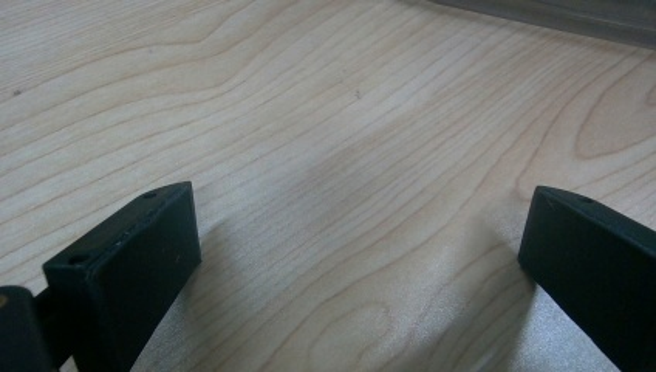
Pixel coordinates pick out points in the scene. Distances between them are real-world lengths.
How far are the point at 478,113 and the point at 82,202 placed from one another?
5.28 inches

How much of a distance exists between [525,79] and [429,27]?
0.043 meters

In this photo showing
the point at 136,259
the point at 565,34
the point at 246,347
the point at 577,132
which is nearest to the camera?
the point at 136,259

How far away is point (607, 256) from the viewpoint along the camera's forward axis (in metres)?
0.060

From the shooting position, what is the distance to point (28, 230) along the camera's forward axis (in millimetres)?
100

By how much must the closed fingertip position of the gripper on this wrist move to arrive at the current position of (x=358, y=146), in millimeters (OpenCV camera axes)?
(0, -21, -1)

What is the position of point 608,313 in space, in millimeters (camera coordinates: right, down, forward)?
(51, 23, 61)

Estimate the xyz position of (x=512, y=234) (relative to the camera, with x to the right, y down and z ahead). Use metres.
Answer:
(0.056, 0.015, 0.100)

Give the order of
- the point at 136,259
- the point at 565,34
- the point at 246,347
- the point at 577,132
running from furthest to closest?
1. the point at 565,34
2. the point at 577,132
3. the point at 246,347
4. the point at 136,259

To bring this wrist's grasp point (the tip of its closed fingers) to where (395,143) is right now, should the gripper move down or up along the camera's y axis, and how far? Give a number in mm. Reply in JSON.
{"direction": "up", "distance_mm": 22}

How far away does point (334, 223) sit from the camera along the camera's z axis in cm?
10.1

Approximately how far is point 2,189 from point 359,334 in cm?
11.8

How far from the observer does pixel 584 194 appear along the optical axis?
10.6 cm

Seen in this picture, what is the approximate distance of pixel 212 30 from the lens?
0.135 metres

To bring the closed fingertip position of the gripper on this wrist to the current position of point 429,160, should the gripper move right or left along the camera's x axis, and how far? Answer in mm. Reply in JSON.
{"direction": "right", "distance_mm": 24}

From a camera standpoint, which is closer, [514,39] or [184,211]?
[184,211]

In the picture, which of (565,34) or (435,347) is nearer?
(435,347)

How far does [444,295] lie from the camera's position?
93 mm

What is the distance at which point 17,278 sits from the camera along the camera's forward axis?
0.309 ft

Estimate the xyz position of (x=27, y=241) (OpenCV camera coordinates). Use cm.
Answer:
(-8.9, 1.6, 9.8)

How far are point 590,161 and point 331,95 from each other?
0.090 m

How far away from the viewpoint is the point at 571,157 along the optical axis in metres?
0.112

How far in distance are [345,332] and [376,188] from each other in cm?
4.3

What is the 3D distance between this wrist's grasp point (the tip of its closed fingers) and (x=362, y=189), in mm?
10

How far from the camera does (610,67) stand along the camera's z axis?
0.129 metres

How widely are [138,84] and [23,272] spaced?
0.070 metres

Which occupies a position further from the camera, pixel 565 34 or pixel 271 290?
pixel 565 34
